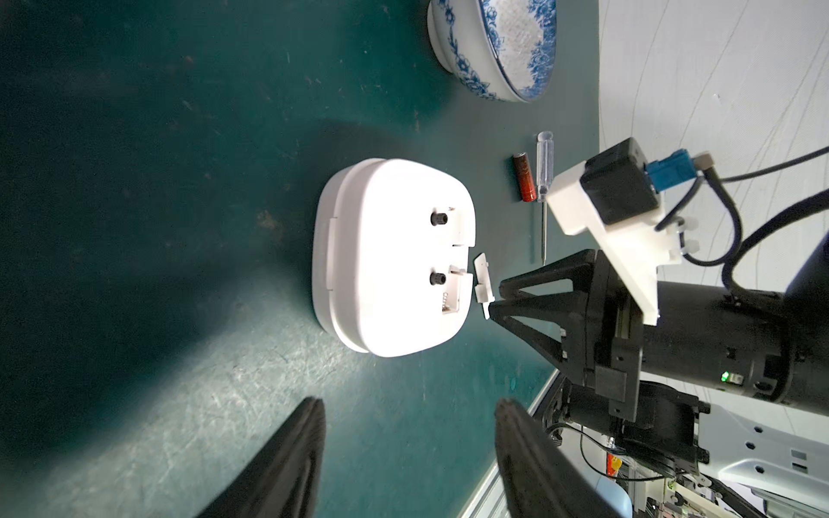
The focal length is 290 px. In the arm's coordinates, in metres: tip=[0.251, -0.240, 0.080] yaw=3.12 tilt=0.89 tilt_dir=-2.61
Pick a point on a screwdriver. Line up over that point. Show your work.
Screwdriver: pixel (545, 137)
Going straight down, the gripper lands at: (308, 356)
Gap right in the picture ≈ 0.283 m
Gap up in the picture ≈ 0.160 m
Picture right, in the arm's axes = (cos(yaw), sin(yaw)) = (cos(3.12), sin(3.12)) = (-1.000, 0.022)
Picture up, in the arm's axes = (-sin(yaw), cos(yaw)) = (-0.022, -1.000)
Move = gap right · picture right + gap up · picture up = 0.283 · (-1.000, 0.022) + 0.160 · (-0.022, -1.000) = (-0.287, -0.154) m
New position = tip + move = (0.251, -0.240) + (-0.287, -0.154) = (-0.036, -0.394) m
Distance to move = √((-0.287)² + (-0.154)²) = 0.326 m
Lined up before moving (within 0.02 m)? 0.326 ≥ 0.02, so no
